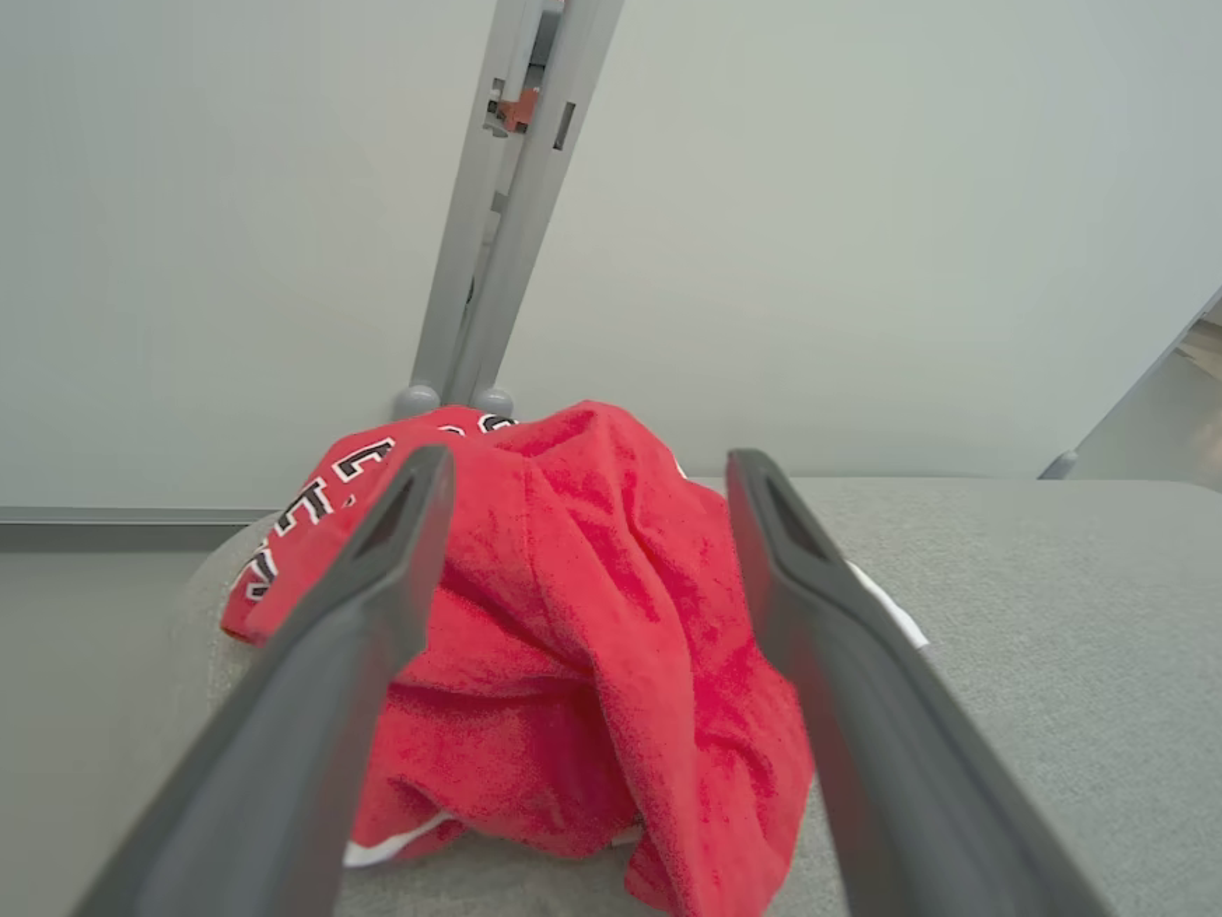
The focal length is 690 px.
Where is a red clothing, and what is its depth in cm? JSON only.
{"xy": [578, 636], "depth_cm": 16.1}
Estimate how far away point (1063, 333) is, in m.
0.860
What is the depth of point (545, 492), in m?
0.183
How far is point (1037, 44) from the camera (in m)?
0.581
